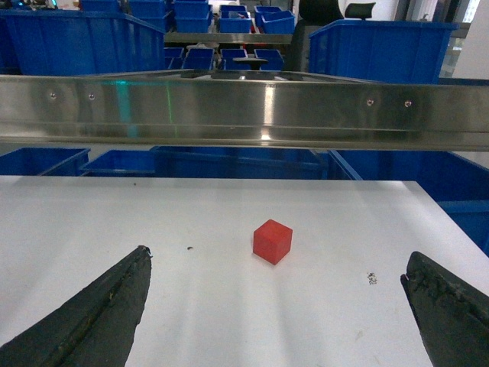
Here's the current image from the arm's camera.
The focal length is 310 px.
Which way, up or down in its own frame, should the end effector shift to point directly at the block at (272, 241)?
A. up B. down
B.
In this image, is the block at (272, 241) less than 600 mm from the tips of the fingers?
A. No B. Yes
B.
